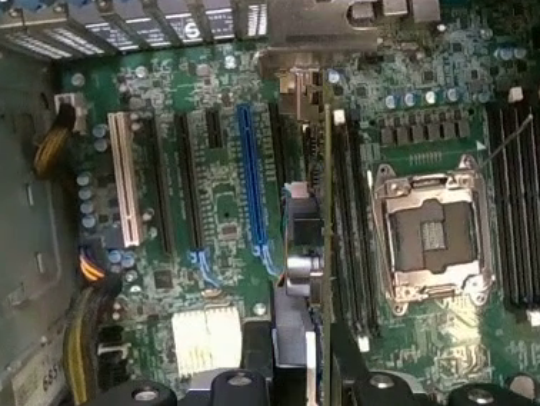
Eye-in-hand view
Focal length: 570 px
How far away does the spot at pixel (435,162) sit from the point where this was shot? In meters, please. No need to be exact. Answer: Approximately 0.37 m.
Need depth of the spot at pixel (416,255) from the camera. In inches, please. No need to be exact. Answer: About 15 in.
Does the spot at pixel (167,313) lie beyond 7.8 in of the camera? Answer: yes
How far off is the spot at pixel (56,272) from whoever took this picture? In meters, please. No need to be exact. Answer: The depth is 0.34 m.
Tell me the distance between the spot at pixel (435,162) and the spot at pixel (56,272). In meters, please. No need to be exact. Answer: I'd say 0.25 m.
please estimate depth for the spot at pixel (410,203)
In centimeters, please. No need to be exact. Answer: Maybe 37 cm.
